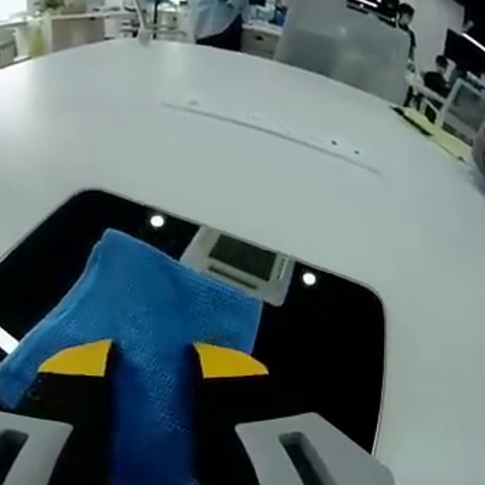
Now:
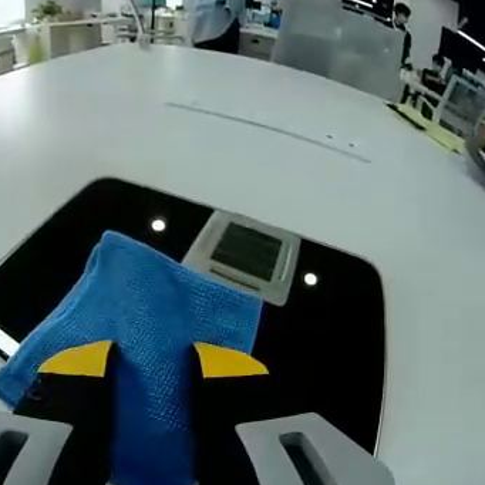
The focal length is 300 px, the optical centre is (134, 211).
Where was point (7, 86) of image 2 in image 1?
[5, 82]
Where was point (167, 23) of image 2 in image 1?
[170, 18]
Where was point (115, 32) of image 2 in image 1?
[118, 26]
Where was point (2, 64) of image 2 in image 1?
[3, 57]
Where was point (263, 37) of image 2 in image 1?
[267, 34]
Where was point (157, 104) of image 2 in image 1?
[154, 105]
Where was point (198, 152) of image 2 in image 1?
[195, 159]
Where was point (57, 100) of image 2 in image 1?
[52, 98]
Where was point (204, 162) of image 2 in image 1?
[201, 171]
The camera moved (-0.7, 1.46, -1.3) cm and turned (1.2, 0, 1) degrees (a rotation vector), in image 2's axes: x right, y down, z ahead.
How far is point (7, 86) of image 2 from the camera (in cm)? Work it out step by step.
Match in image 1: (5, 82)
Lens distortion: too large to triangulate
Depth ≈ 55.3 cm
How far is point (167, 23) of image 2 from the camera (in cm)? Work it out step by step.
Match in image 1: (170, 18)
Lens distortion: too large to triangulate
Depth ≈ 425.1 cm
